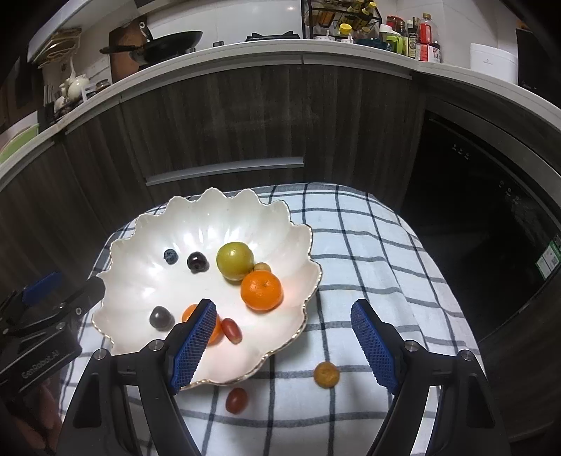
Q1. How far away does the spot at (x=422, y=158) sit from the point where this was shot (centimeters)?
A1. 58.3 centimeters

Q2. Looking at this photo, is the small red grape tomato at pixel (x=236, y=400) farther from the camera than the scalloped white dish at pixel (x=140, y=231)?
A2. No

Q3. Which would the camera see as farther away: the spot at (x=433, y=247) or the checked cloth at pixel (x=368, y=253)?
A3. The spot at (x=433, y=247)

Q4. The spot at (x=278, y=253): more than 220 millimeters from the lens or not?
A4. Yes

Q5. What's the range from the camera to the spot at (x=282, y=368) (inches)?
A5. 7.9 inches

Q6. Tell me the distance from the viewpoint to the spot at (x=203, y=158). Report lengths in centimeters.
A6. 64.9 centimeters

